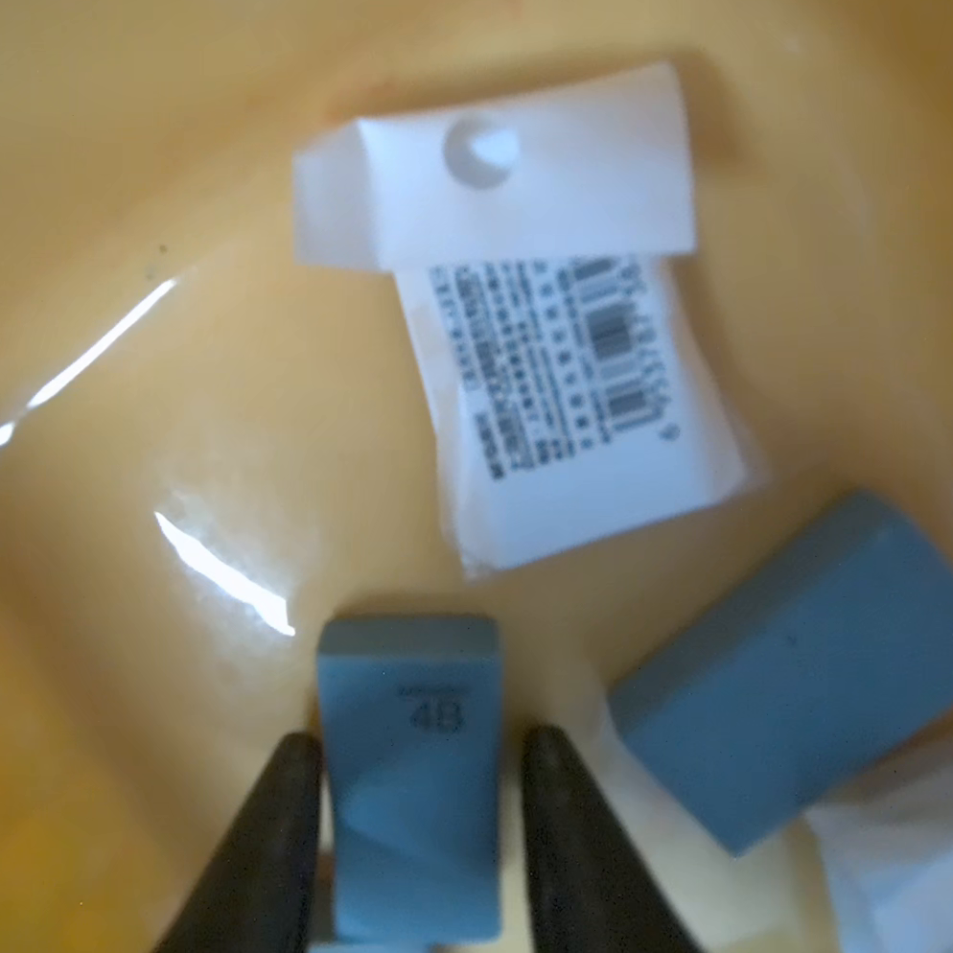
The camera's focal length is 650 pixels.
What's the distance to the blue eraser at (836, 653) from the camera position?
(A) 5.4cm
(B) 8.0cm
(B)

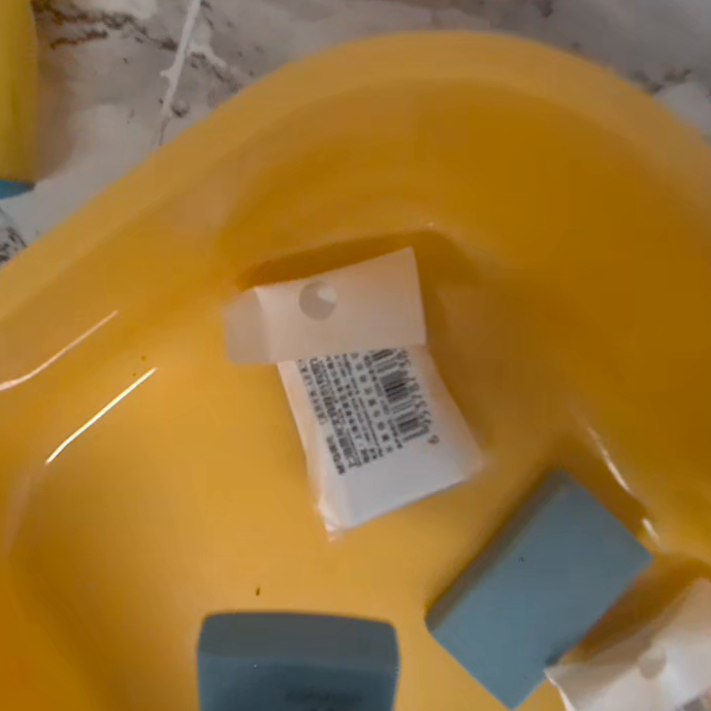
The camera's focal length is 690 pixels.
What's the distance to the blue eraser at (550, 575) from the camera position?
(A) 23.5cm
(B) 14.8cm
(B)

